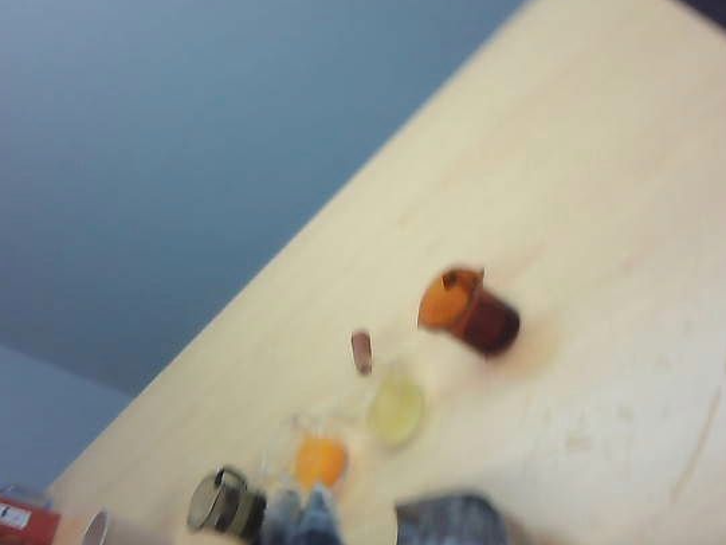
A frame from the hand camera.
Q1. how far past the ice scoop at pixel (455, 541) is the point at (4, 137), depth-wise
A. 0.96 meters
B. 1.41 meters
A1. B. 1.41 meters

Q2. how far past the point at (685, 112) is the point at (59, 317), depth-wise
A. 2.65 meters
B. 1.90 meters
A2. B. 1.90 meters

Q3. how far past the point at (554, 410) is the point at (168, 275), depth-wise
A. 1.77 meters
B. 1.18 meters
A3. A. 1.77 meters

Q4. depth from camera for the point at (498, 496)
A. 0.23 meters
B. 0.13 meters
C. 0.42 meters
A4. C. 0.42 meters

